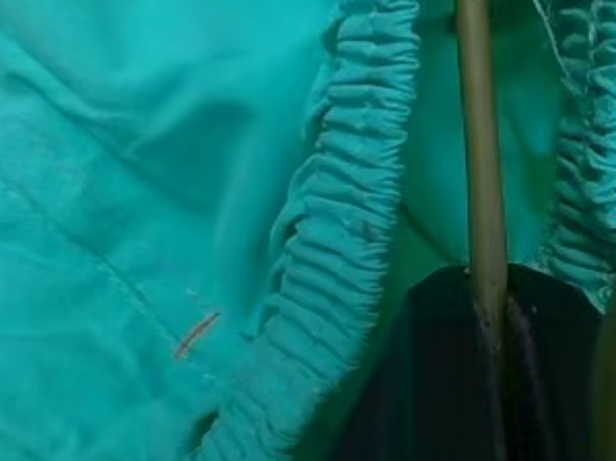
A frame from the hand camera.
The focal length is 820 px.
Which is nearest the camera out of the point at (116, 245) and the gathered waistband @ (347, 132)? gathered waistband @ (347, 132)
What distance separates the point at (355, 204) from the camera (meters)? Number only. 0.091
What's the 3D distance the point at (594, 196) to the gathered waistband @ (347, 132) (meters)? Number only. 0.032
